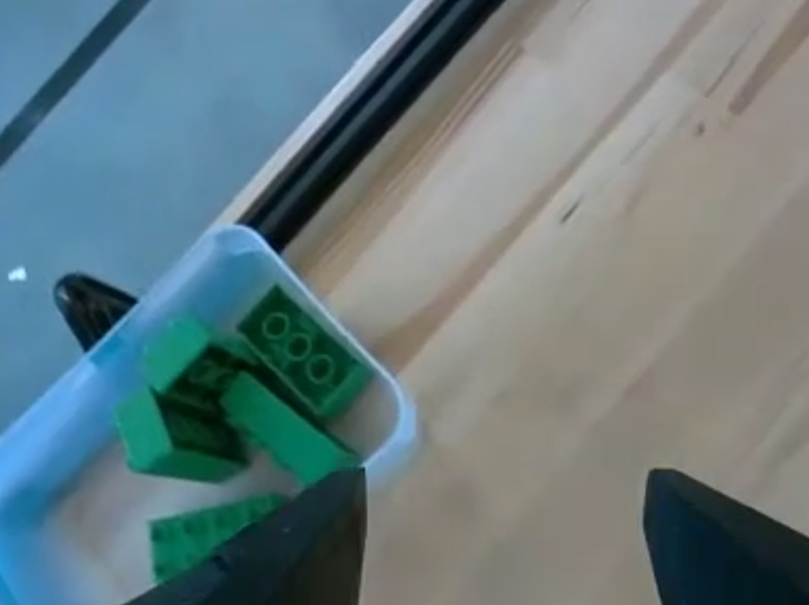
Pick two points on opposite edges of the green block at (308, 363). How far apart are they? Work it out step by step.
Real span: about 6.8 cm
Endpoints: (251, 310), (350, 403)
Apparent span = sqrt((350 - 251)^2 + (403 - 310)^2) = 136 px
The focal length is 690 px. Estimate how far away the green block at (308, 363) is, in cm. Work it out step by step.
Depth = focal length * real span / apparent span = 690 * 6.8 / 136 = 34.5 cm
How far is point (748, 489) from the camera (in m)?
0.293
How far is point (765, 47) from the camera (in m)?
0.334
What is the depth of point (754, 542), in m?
0.079
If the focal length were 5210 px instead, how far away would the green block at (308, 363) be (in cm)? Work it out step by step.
Depth = focal length * real span / apparent span = 5210 * 6.8 / 136 = 260.5 cm
